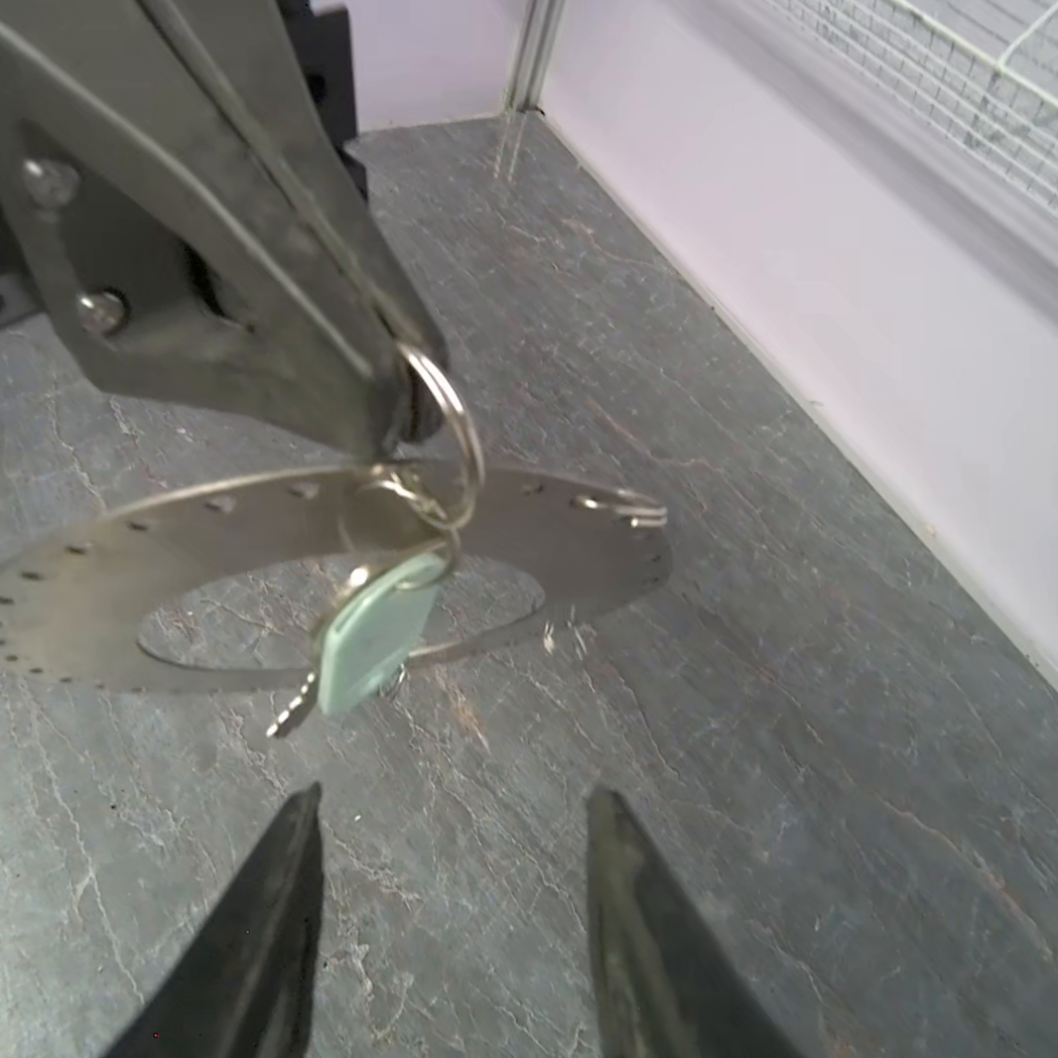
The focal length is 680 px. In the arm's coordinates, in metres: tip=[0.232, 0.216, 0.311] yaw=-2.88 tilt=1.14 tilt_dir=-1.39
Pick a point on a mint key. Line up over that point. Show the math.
Mint key: at (377, 631)
Going straight down, the gripper lands at: (335, 958)
Error right in the picture ≈ -0.012 m (measured parallel to the ground, though from here the point appears right of the landing spot)
Error up in the picture ≈ 0.023 m
Picture right, in the arm's axes = (cos(yaw), sin(yaw)) = (cos(-2.88), sin(-2.88)) = (-0.966, -0.259)
Picture up, in the arm's axes = (-sin(yaw), cos(yaw)) = (0.259, -0.966)
Move = error right · picture right + error up · picture up = -0.012 · (-0.966, -0.259) + 0.023 · (0.259, -0.966) = (0.018, -0.019) m
Goal = tip + move = (0.232, 0.216) + (0.018, -0.019) = (0.250, 0.197) m
Length of the move = √(0.018² + (-0.019)²) = 0.026 m
Already lined up (within 0.02 m)? 0.026 ≥ 0.02, so no
